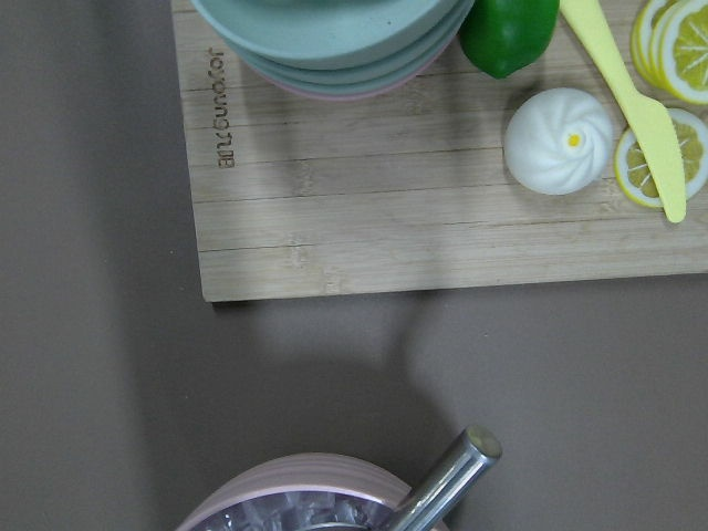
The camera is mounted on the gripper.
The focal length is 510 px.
The camera's distance to the spot at (x=381, y=207) comes out to 319 mm.
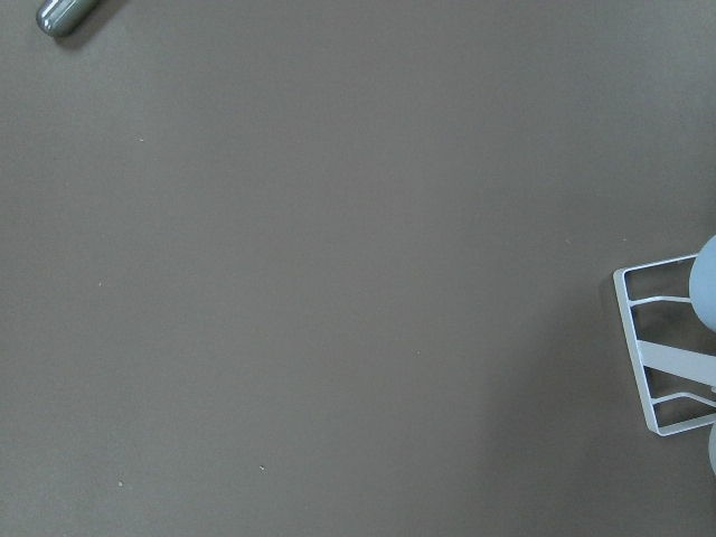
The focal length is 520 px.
The camera's distance to the spot at (x=474, y=361) comes out to 408 mm.
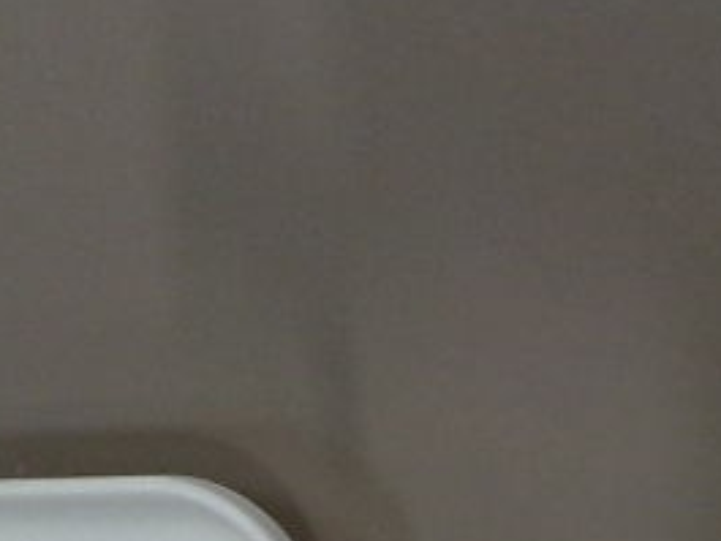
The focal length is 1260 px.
The camera's distance to the spot at (x=629, y=224) comes out to 224 mm.
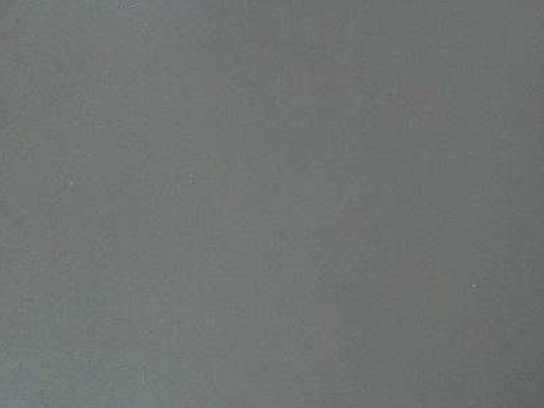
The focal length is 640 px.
The camera's distance to the spot at (x=264, y=363) comes out to 392 mm.
